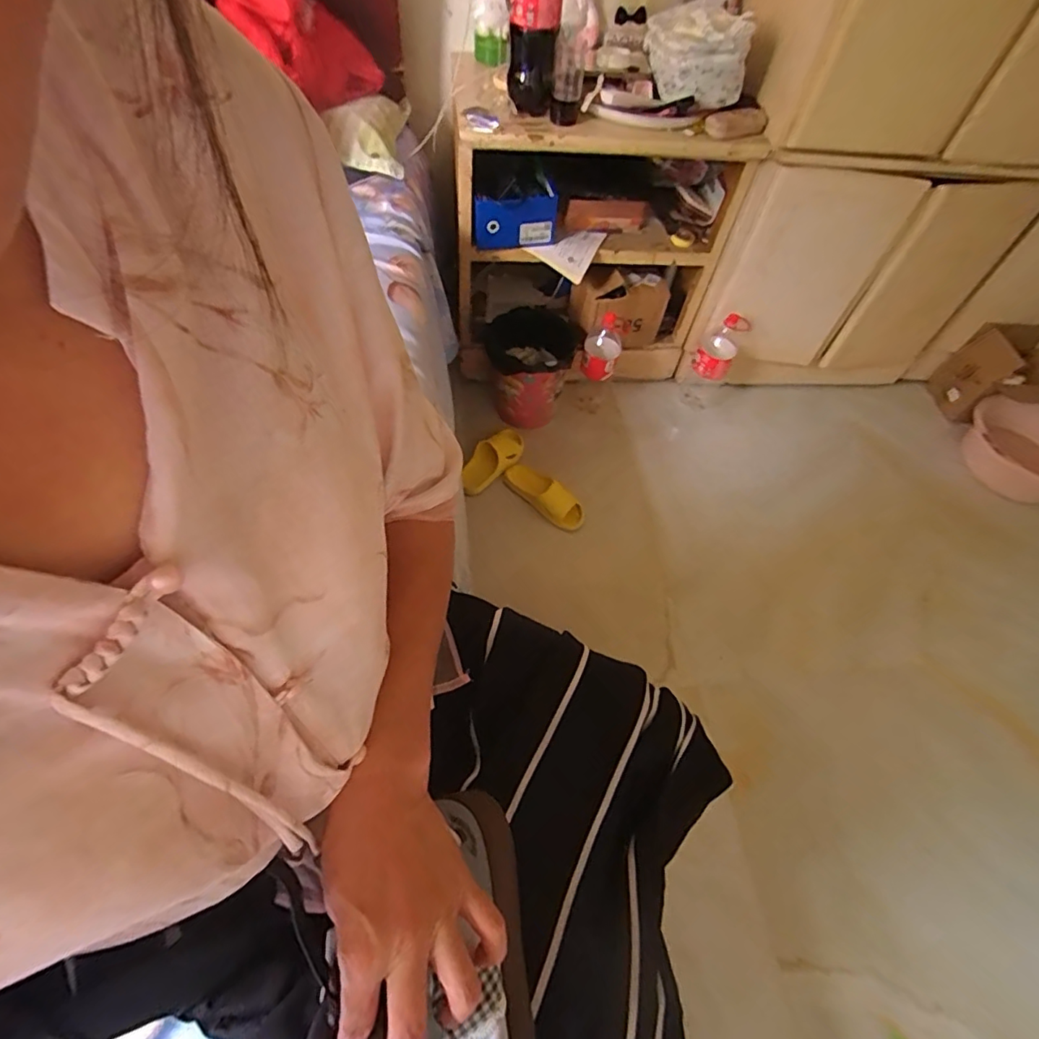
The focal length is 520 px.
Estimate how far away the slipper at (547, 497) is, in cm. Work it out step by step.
Edges: (511, 466), (582, 525)
Physical size across the view ≈ 25.4 cm
Size in the image = √((582 − 511)² + (525 − 466)²) = 92 px
Depth = focal length × physical size ÷ size in the image = 520 × 25.4 ÷ 92 = 143.6 cm
